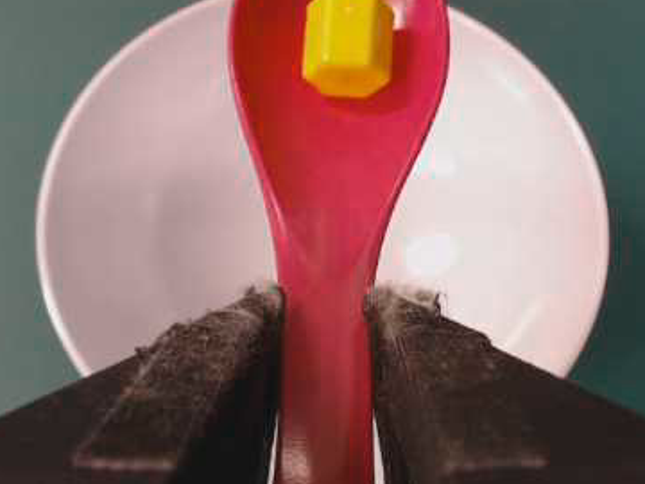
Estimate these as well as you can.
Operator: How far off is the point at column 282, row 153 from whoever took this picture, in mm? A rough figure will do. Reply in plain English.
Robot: Judging by eye, the point at column 282, row 153 is 166 mm from the camera.
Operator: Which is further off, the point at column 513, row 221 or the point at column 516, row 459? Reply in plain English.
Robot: Of the point at column 513, row 221 and the point at column 516, row 459, the more distant from the viewpoint is the point at column 513, row 221.
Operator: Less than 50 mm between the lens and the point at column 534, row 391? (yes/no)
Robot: No
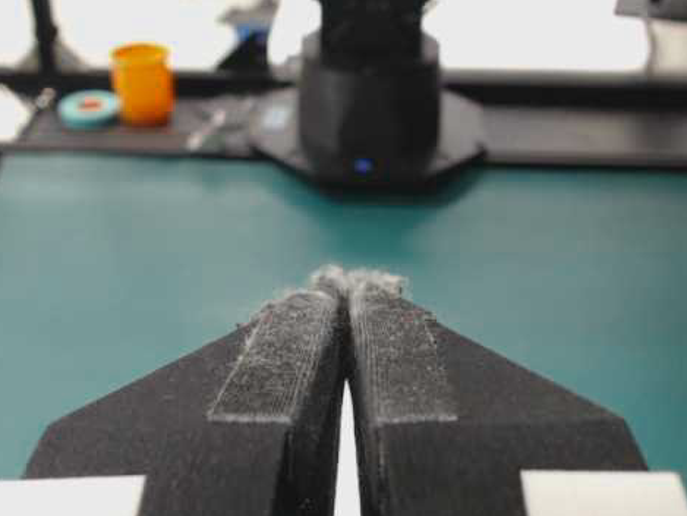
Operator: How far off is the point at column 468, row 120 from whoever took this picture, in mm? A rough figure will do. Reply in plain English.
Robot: Judging by eye, the point at column 468, row 120 is 796 mm from the camera.
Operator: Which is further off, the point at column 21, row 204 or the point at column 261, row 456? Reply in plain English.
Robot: Of the point at column 21, row 204 and the point at column 261, row 456, the more distant from the viewpoint is the point at column 21, row 204.
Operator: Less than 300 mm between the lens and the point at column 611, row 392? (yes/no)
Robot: No
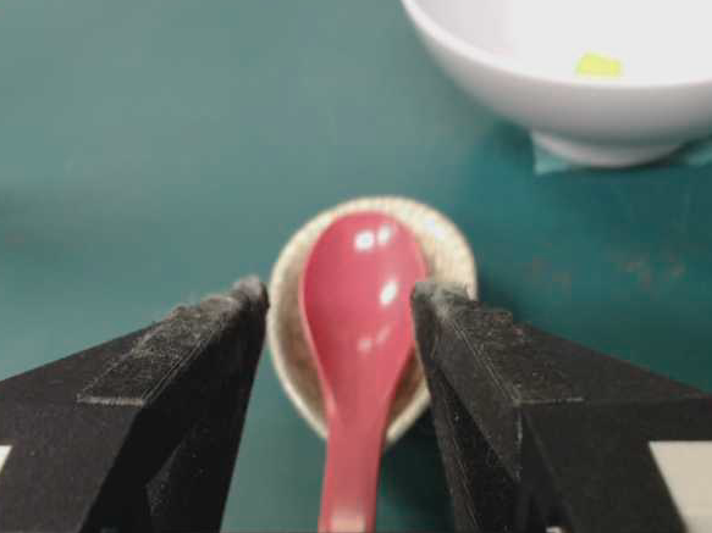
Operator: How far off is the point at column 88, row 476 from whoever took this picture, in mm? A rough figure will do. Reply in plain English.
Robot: Judging by eye, the point at column 88, row 476 is 76 mm from the camera.
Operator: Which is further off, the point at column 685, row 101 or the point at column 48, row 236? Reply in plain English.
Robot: Of the point at column 685, row 101 and the point at column 48, row 236, the more distant from the viewpoint is the point at column 48, row 236.
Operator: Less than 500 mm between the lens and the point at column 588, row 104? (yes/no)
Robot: Yes
